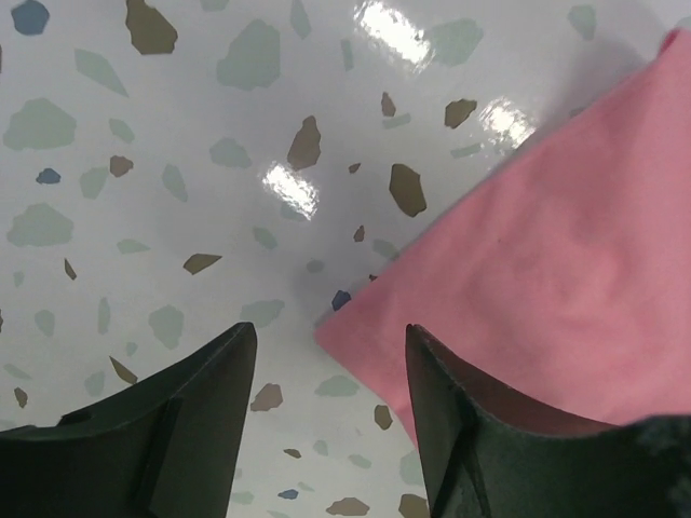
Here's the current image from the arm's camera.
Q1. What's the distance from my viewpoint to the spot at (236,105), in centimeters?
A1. About 16.0 centimeters.

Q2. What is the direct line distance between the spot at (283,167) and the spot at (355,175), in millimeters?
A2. About 29 millimeters.

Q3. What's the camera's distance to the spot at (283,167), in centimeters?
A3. About 16.5 centimeters.

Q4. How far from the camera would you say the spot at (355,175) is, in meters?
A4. About 0.162 meters.

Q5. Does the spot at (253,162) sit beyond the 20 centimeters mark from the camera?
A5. Nope.

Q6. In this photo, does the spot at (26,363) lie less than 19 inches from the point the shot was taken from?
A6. Yep.

